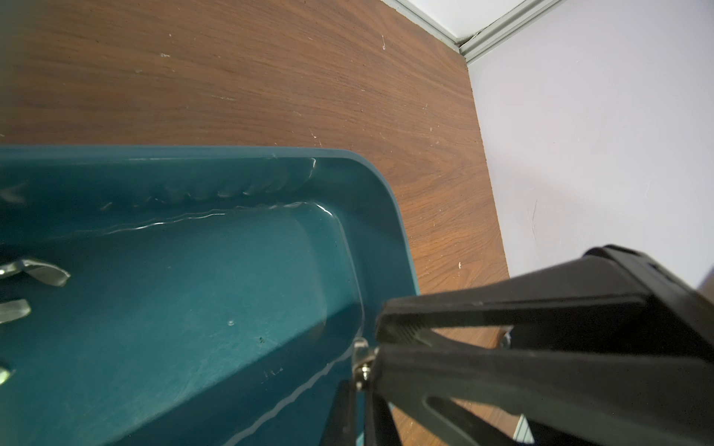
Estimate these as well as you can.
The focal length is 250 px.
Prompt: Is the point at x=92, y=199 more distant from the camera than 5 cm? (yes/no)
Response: Yes

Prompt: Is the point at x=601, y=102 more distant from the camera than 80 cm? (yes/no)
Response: No

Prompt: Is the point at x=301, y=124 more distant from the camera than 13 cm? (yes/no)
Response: Yes

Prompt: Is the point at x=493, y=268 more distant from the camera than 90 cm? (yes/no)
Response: No

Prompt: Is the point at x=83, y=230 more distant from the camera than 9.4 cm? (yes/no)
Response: Yes

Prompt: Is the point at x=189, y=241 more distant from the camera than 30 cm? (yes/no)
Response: No

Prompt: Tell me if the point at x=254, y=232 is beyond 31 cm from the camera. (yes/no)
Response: No

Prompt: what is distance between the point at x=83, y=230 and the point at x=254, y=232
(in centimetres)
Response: 8.4 cm

